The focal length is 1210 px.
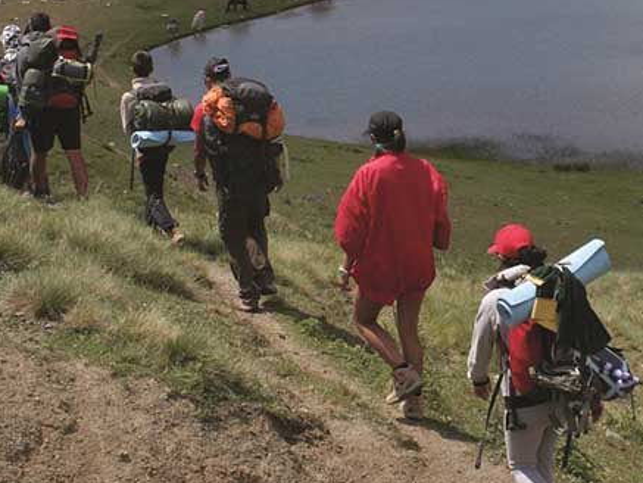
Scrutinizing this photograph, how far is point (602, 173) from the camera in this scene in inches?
1513

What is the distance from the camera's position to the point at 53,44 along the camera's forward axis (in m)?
16.6

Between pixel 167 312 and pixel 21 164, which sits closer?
pixel 167 312

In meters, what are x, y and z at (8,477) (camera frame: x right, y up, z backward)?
(-2.08, -1.57, -8.56)

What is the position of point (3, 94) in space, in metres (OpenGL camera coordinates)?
(-4.41, 2.06, -17.59)

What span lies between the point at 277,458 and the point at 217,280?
5435 mm

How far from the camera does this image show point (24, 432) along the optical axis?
9128 millimetres

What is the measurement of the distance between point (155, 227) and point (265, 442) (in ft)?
23.6

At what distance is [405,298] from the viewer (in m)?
11.1

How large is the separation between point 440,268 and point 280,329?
32.4 ft

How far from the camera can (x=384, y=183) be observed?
1062cm

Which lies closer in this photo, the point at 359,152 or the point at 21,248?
the point at 21,248

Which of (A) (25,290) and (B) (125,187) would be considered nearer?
(A) (25,290)

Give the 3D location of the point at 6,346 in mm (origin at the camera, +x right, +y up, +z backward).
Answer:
(-2574, -858, -10492)

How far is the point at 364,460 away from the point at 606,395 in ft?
7.93

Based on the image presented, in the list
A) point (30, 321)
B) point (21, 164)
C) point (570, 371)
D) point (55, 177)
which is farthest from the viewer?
point (55, 177)

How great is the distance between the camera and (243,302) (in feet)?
45.5

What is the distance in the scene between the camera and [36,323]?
11.2 metres

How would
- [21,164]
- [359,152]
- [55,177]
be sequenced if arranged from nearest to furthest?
[21,164], [55,177], [359,152]

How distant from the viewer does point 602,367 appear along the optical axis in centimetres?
845

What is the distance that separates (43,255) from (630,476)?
6.39m

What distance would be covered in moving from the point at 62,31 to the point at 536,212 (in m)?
17.5

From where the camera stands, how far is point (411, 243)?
1083 cm
